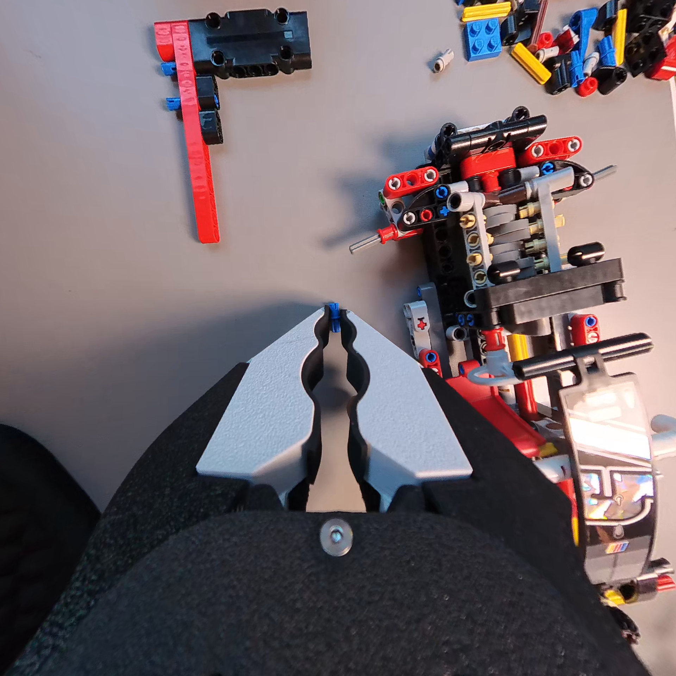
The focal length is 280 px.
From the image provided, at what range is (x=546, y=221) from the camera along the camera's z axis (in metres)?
0.118

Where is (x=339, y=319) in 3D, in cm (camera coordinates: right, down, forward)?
(0.1, -0.9, 13.7)

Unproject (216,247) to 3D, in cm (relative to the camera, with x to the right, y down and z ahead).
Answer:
(-6.5, -4.8, 15.1)

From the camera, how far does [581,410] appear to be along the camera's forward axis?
9.0 cm

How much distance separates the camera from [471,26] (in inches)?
5.56

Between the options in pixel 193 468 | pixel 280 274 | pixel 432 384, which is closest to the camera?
pixel 193 468

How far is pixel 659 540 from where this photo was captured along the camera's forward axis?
0.559ft

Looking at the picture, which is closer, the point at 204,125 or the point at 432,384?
the point at 432,384

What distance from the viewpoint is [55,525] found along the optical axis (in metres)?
0.144

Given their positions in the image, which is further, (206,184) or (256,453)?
(206,184)

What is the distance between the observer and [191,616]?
41 mm

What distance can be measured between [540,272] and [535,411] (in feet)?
0.211

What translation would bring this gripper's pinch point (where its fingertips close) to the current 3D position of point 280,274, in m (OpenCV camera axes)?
(-0.031, -0.020, 0.000)

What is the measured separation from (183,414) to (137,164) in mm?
143

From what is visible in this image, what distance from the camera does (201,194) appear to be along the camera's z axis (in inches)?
5.55

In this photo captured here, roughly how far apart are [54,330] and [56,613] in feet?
0.520

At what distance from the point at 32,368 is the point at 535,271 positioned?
0.833 feet

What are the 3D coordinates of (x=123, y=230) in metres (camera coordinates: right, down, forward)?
(-0.112, -0.056, 0.148)

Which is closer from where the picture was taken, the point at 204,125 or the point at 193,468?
the point at 193,468

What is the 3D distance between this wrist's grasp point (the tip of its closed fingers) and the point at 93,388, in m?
0.140

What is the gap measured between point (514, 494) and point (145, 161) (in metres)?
0.203

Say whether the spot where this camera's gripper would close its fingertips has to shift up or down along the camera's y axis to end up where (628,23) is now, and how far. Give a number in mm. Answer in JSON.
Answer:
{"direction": "up", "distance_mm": 145}

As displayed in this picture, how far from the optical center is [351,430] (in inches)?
2.98

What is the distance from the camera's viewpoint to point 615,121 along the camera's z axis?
0.150 meters

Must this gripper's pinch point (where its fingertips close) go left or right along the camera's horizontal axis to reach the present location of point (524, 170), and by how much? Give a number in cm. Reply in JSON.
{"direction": "right", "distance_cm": 8.2}

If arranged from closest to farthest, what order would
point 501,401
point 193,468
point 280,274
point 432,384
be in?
point 193,468
point 432,384
point 501,401
point 280,274

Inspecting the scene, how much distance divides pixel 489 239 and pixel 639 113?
12.4 cm
